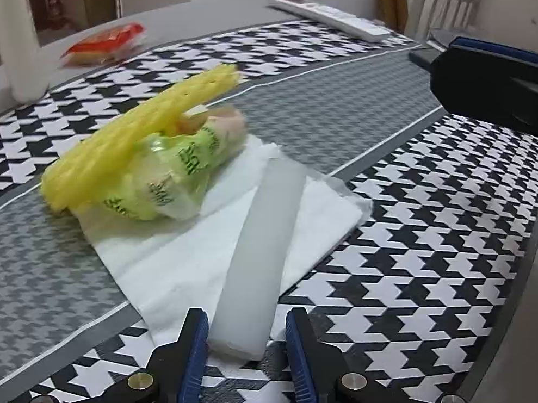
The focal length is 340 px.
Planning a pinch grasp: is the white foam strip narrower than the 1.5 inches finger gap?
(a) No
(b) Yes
b
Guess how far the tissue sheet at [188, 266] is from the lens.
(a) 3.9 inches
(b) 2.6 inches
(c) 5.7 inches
c
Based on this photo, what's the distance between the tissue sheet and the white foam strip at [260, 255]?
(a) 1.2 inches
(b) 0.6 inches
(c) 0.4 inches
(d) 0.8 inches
a
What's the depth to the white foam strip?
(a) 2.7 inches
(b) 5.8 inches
b
